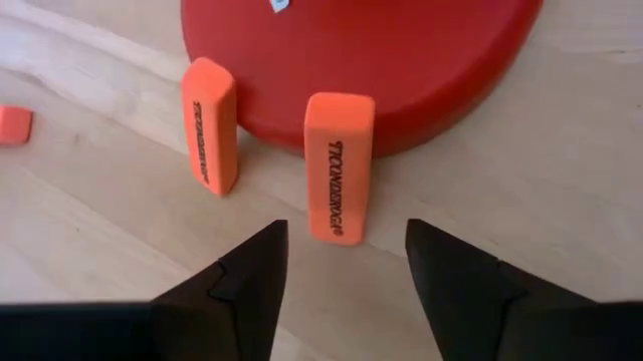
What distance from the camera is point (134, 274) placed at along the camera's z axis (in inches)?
6.36

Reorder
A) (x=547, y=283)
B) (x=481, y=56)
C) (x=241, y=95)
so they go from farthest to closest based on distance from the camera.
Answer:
(x=241, y=95) > (x=481, y=56) > (x=547, y=283)

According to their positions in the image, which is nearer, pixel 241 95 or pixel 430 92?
pixel 430 92

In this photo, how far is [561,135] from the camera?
0.378 ft

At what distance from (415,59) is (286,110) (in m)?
0.05

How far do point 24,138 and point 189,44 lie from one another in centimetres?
14.0

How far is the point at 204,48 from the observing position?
0.441 feet

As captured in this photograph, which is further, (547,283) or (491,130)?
(491,130)

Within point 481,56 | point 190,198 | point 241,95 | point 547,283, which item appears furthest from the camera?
point 190,198

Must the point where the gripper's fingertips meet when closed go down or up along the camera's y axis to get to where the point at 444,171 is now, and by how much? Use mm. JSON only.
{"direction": "up", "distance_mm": 21}

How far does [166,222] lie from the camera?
16.0 cm

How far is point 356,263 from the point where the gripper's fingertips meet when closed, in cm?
2.7

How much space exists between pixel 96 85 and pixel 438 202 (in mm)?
195

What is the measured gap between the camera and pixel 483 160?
4.79 inches

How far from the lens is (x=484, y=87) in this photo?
108 mm

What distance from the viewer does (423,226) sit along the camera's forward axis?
3.89 inches

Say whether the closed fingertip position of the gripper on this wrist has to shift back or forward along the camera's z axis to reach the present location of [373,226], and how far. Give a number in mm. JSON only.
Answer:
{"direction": "forward", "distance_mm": 21}

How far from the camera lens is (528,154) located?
11.8 centimetres

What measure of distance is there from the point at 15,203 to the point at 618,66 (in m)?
0.30

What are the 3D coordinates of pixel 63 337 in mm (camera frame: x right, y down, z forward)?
(-28, 17, 35)

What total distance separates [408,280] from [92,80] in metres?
0.20

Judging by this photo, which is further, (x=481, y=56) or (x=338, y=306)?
(x=338, y=306)

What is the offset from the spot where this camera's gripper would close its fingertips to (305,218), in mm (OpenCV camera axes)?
(-17, -2, 30)

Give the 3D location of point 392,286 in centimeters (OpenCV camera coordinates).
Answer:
(2.8, 4.1, 12.5)

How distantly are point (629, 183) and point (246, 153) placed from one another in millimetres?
145

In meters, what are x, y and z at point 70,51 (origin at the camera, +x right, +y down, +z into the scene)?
(-0.152, -0.078, 0.197)

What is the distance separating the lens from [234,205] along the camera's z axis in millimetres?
150
